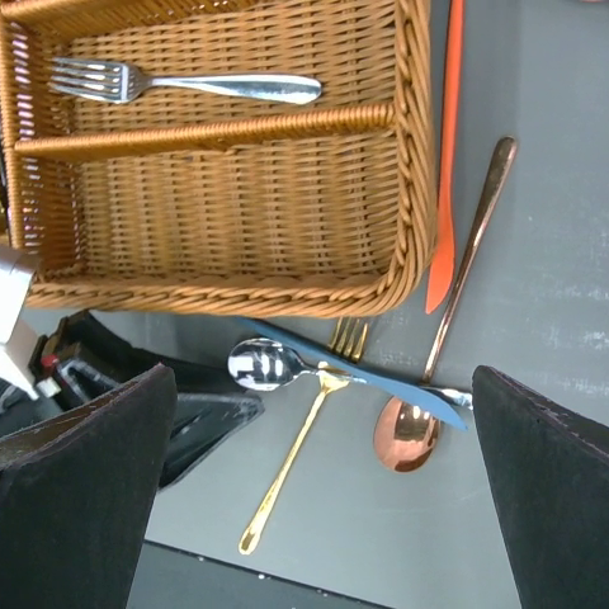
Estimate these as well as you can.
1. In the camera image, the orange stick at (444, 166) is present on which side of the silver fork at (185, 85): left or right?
right
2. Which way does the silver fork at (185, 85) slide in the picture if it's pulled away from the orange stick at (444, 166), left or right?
left
